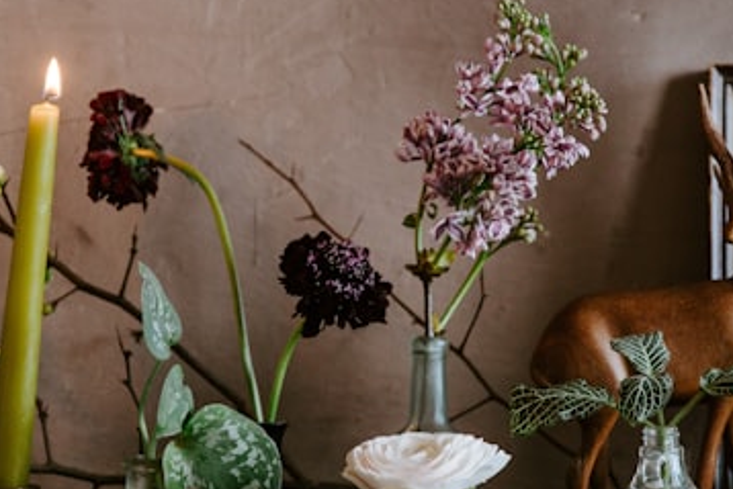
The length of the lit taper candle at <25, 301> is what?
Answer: around 171 millimeters
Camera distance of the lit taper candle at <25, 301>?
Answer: around 940 millimeters
